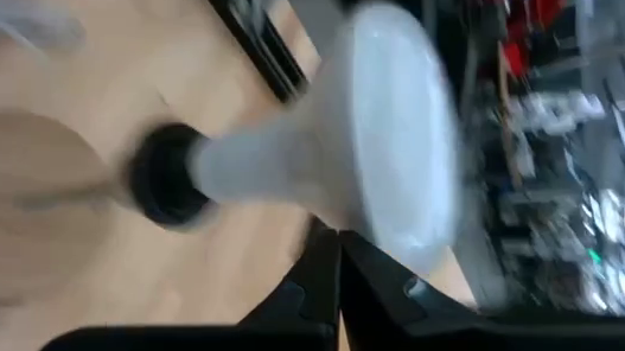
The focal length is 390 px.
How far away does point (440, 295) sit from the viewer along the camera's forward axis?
6.7 cm

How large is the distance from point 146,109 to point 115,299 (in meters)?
0.192

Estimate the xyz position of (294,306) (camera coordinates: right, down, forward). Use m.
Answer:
(-0.003, 0.021, 0.061)

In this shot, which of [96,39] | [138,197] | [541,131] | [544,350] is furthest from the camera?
[541,131]

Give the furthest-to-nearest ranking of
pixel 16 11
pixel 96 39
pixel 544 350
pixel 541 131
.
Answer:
1. pixel 541 131
2. pixel 96 39
3. pixel 16 11
4. pixel 544 350

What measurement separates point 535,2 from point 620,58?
1.108m

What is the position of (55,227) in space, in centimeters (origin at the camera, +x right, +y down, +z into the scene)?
(-20.0, 4.0, 28.6)

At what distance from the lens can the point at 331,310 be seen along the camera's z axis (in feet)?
0.202

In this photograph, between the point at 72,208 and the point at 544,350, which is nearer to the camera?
the point at 544,350

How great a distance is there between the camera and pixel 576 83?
152.73 inches

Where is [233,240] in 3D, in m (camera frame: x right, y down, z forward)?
(-0.100, 0.081, 0.474)

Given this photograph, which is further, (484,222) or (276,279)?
(484,222)

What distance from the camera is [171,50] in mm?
431

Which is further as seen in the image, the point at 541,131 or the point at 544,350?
the point at 541,131

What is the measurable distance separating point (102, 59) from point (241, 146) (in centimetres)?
29.3

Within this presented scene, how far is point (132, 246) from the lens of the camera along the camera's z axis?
1.176ft

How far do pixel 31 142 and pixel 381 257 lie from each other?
302 mm

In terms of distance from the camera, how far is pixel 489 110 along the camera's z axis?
10.528 feet

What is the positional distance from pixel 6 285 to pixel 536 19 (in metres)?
4.188

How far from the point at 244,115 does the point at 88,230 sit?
27.1 centimetres

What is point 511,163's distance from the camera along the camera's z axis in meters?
3.058

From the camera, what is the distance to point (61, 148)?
11.60 inches

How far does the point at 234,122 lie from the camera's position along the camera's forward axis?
20.11 inches
